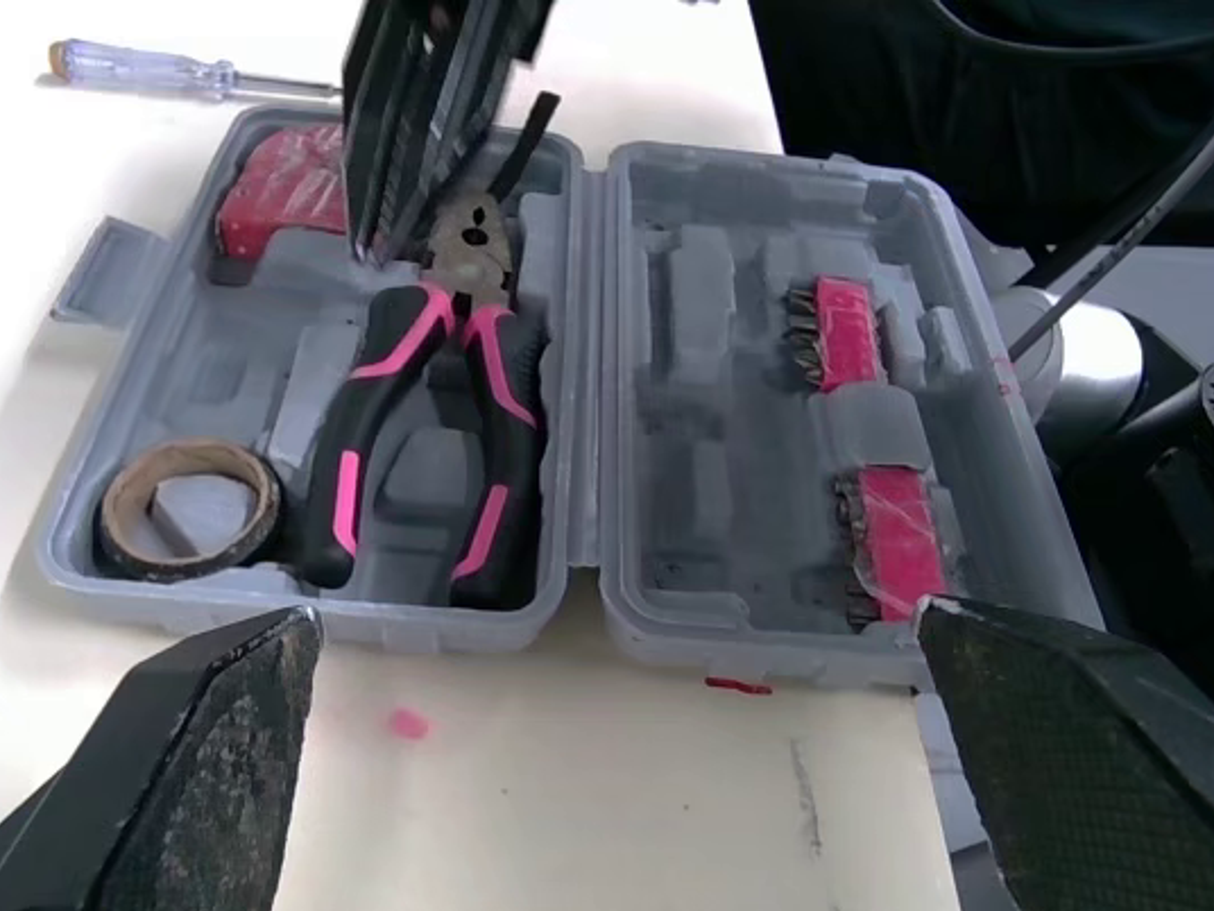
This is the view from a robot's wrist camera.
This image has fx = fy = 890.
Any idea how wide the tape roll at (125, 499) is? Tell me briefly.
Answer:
About 42 millimetres across.
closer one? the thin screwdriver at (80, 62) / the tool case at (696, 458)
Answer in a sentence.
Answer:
The tool case sits closer.
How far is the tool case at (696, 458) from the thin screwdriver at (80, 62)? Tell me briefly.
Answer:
Roughly 285 millimetres in a straight line.
